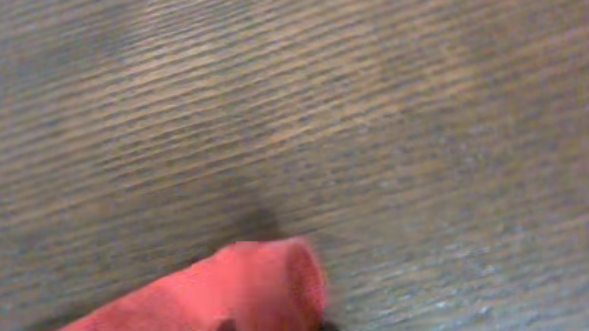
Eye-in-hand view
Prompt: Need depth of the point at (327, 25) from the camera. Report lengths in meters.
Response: About 0.116 m.

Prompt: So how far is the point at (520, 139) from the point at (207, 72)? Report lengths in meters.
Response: My estimate is 0.078 m.

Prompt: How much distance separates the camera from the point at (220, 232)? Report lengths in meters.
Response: I'd say 0.105 m.

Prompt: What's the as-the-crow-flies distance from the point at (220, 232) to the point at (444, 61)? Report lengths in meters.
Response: Somewhere around 0.069 m.

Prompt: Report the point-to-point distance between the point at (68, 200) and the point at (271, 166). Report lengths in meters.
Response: roughly 0.050 m

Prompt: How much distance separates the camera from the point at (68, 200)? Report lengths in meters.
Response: It's 0.106 m away.

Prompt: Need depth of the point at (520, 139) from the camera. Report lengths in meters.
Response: Somewhere near 0.109 m.

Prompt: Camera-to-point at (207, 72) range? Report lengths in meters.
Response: About 0.113 m.

